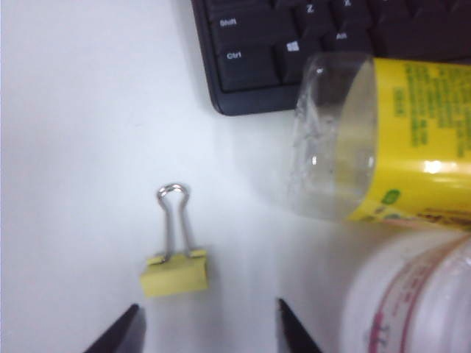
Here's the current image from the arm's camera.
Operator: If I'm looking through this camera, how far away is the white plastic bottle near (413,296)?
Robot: 10.4 cm.
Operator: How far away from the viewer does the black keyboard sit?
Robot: 15.9 cm.
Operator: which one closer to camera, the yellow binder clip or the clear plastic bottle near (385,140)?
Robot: The clear plastic bottle.
